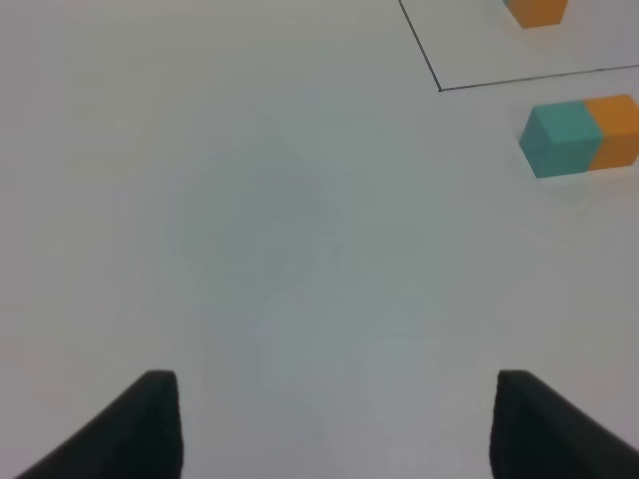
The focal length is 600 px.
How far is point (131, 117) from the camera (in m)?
0.510
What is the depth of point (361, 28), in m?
0.592
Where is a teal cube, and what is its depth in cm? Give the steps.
Pixel: (562, 137)
Endpoints: (520, 144), (602, 133)
Span in pixels = √((602 - 520)² + (144 - 133)²) = 83 px
Actual span ≈ 6.3 cm
Distance = focal length · actual span / span in pixels = 600 · 6.3 / 83 = 45.5 cm
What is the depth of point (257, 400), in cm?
35.8
